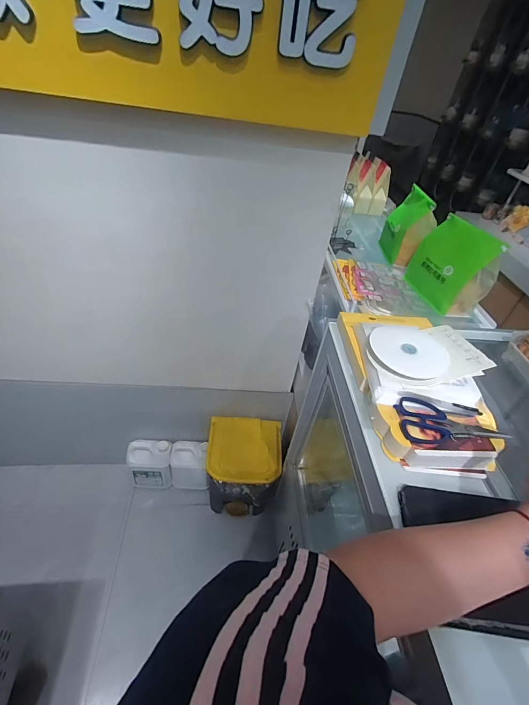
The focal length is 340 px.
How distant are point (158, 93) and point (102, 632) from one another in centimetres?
150.0

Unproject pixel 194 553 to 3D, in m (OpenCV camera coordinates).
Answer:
(-0.272, 0.783, 1.317)

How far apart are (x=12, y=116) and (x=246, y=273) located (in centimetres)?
72.6

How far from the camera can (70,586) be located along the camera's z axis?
112.4cm

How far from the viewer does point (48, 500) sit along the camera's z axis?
4.751ft

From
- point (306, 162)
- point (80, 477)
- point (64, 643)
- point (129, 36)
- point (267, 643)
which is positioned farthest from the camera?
point (80, 477)

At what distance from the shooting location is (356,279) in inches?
38.38

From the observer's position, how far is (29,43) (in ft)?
1.973

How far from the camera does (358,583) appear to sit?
322 millimetres

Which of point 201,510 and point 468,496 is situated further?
point 201,510

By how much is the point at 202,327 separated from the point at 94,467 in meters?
0.966

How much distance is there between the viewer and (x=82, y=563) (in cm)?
122.2

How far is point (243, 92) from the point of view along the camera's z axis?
2.200ft

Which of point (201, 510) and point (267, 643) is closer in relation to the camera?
point (267, 643)

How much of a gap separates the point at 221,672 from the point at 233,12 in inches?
32.53

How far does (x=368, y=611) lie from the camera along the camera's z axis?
305mm

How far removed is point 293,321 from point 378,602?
97.6 cm

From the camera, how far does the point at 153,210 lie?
1167mm

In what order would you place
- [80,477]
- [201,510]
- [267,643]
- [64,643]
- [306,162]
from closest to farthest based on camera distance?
[267,643] < [306,162] < [64,643] < [201,510] < [80,477]

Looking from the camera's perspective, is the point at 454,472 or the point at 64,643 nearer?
the point at 454,472

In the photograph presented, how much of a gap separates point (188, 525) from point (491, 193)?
2758 millimetres

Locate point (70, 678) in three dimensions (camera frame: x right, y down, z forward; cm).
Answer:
(-55.5, 93.0, 96.4)

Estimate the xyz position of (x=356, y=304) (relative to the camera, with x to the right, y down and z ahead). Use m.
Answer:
(0.235, -0.122, 0.862)
